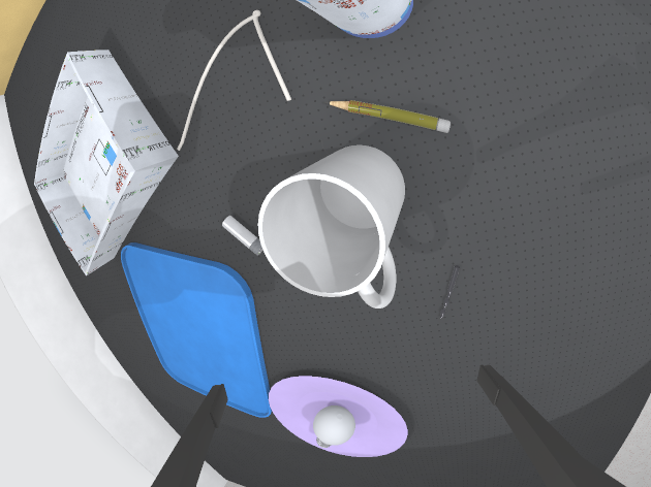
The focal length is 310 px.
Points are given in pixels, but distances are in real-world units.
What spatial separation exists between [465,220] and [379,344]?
16.8 centimetres

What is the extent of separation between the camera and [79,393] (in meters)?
0.54

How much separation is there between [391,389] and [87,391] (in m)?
0.73

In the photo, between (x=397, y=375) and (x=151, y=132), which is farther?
(x=397, y=375)

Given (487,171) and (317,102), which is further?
(317,102)

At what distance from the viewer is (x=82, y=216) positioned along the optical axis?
0.42 m

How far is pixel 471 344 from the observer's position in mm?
292

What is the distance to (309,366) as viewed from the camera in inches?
15.26

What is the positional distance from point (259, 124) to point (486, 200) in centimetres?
20.7

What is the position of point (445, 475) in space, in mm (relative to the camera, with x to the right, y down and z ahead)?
(214, 414, 423)

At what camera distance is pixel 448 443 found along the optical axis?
0.38m

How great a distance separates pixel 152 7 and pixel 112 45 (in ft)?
0.29

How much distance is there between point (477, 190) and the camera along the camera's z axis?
23.0 centimetres

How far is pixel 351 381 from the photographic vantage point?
374 millimetres

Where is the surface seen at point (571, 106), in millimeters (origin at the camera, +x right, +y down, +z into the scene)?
(190, -106, 173)

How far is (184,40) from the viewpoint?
25.0cm

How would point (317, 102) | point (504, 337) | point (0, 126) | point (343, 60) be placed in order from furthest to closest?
point (0, 126) → point (504, 337) → point (317, 102) → point (343, 60)
